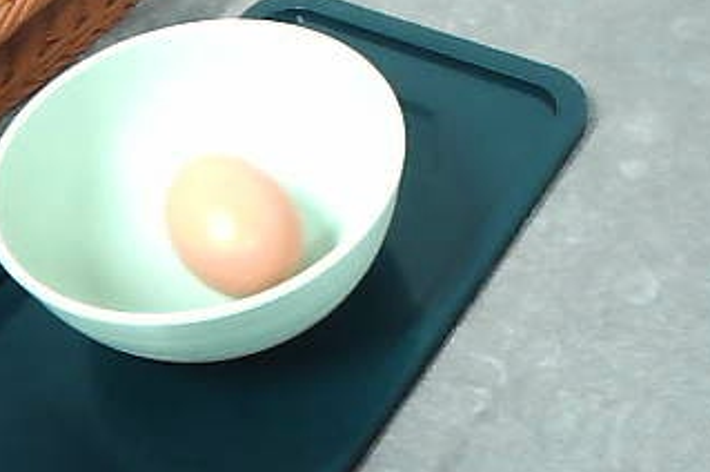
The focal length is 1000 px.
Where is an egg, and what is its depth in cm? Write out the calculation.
Location: (232, 223)
Opposite edges: (188, 270), (277, 180)
Size in pixels = sqrt((277 - 188)^2 + (270 - 180)^2) = 127 px
True size ≈ 4.3 cm
Distance = focal length * true size / size in pixels = 1000 * 4.3 / 127 = 33.9 cm
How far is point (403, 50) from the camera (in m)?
0.426
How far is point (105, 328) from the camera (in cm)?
28.7
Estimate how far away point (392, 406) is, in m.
0.321
